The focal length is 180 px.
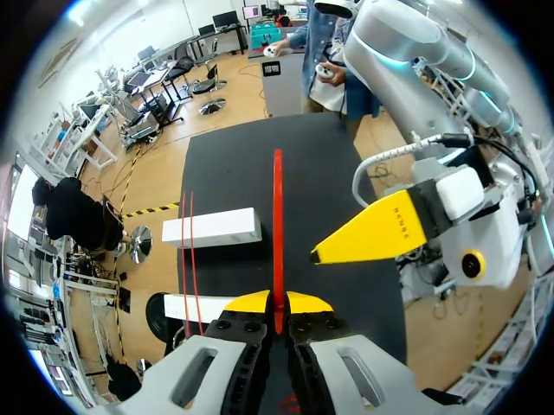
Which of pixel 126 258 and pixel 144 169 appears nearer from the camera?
pixel 126 258

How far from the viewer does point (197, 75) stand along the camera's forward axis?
2.537 m

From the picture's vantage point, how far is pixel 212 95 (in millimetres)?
2180

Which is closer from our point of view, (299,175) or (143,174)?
(299,175)

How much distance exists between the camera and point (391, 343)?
0.380 metres

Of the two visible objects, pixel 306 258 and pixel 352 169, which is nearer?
pixel 306 258

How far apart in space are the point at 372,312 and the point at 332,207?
1.159ft

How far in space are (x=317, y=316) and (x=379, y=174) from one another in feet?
5.704

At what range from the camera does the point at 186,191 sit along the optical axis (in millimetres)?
623

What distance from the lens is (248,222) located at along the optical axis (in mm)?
443

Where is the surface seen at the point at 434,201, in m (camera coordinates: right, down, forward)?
(0.076, -0.006, 0.067)

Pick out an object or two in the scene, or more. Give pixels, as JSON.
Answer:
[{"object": "thin red tape", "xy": [279, 216]}]

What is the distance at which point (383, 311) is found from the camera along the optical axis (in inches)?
16.85

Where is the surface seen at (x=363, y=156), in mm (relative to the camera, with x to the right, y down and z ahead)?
(794, -556, 1574)

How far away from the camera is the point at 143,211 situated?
4.972 feet

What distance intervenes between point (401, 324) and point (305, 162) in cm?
64.3

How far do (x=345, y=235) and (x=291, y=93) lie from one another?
1.845 m

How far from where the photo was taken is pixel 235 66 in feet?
8.512
